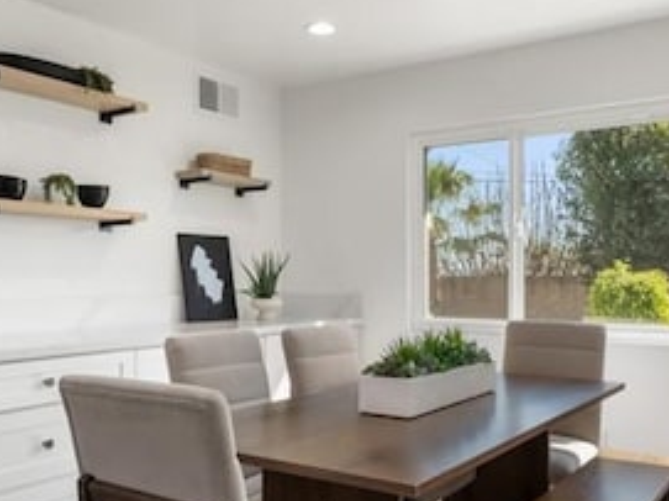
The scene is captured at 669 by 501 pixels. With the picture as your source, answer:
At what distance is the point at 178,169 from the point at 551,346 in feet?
7.29

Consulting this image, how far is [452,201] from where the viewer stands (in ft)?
14.0

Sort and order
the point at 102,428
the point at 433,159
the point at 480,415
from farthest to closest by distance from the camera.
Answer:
the point at 433,159, the point at 480,415, the point at 102,428

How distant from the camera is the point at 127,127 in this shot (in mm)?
3795

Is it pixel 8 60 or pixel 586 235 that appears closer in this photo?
pixel 8 60

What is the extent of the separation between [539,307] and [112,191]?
233 centimetres

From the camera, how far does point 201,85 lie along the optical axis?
13.9ft

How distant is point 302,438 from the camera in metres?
1.86

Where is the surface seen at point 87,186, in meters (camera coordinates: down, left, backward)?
(-0.30, 1.16, -3.45)

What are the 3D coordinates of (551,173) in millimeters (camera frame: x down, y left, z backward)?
(-408, -1171, -3940)

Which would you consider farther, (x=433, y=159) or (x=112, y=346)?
(x=433, y=159)

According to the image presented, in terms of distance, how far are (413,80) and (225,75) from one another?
1.12m

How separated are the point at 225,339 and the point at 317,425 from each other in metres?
0.74

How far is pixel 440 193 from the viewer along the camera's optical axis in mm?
4310

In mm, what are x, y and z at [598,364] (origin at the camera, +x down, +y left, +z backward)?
(467, -1081, -2965)

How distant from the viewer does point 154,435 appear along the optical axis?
1363mm

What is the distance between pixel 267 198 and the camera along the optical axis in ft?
15.5

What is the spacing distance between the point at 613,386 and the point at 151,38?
110 inches

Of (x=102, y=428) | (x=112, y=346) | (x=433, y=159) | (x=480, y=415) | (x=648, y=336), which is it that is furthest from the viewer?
(x=433, y=159)

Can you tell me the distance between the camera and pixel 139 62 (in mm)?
3864

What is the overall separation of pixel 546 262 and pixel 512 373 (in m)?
1.01

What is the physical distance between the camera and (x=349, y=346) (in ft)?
10.0

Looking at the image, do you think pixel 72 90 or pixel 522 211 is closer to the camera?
pixel 72 90
